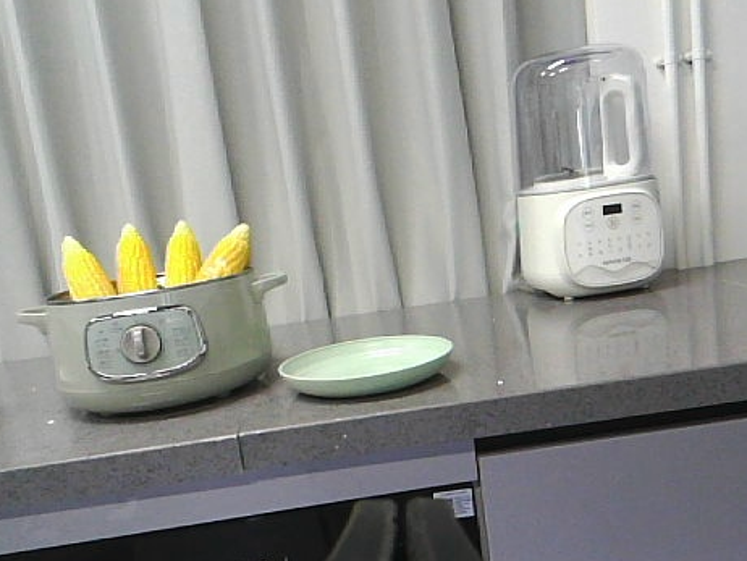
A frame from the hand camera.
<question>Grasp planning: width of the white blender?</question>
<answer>Approximately 20 cm.</answer>
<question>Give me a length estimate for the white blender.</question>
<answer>About 36 cm.</answer>
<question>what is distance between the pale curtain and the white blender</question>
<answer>~60 cm</answer>
